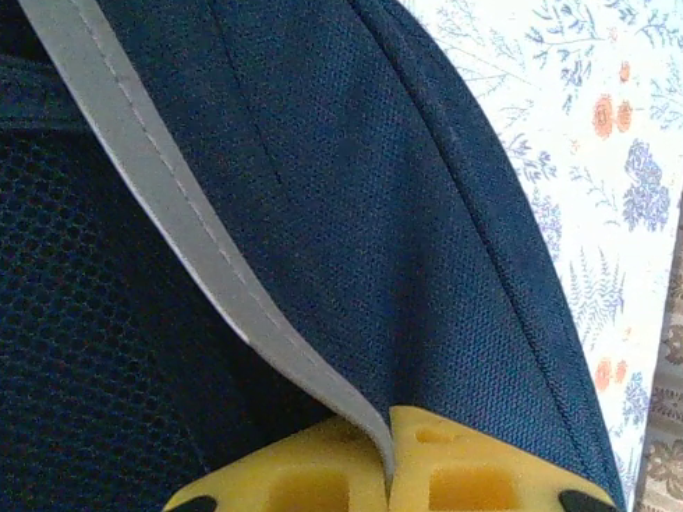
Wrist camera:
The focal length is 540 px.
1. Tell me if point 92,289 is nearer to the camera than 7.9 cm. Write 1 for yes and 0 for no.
0
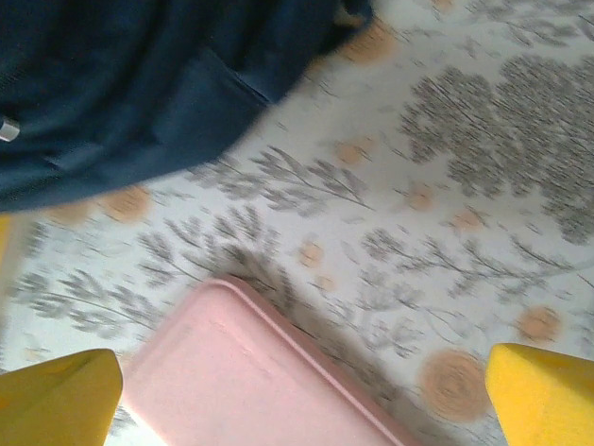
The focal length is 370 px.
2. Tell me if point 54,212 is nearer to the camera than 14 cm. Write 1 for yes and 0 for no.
0
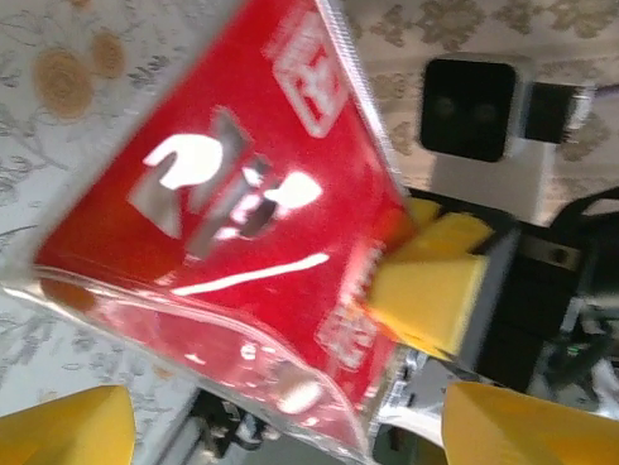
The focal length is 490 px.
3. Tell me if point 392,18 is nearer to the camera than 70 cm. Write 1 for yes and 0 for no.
1
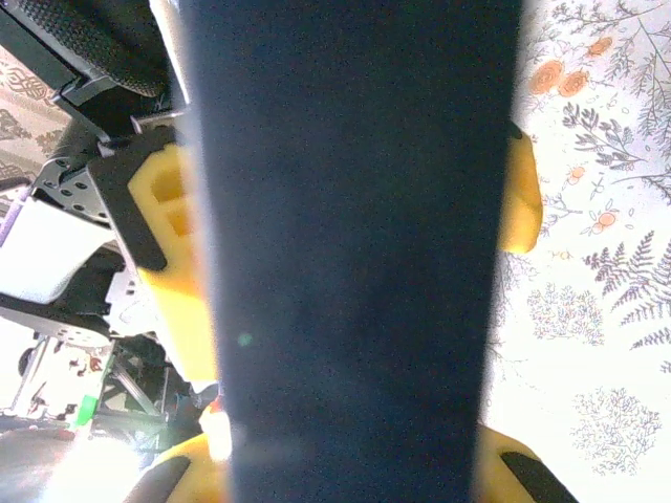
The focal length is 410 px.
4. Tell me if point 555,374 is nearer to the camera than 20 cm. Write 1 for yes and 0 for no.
0
